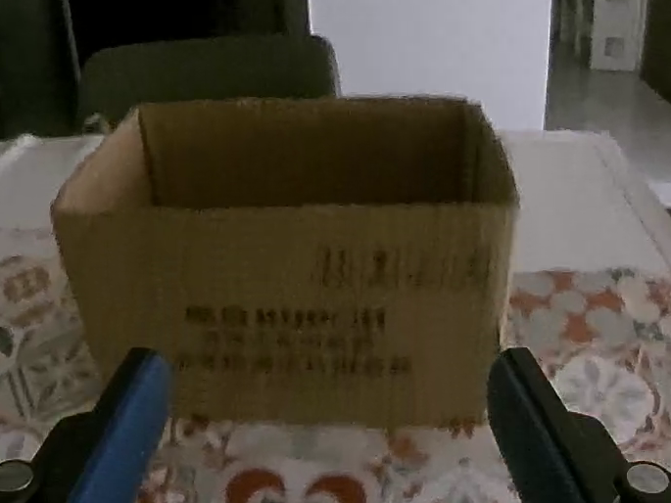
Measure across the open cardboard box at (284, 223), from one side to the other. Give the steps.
Physical size ~ 20.7 cm
Opposite edges: (281, 424), (286, 99)
Size in the image = sqrt((286 - 281)**2 + (424 - 99)**2) = 325 px
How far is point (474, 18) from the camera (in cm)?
140.6
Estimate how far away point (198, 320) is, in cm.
30.4
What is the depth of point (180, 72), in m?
0.794
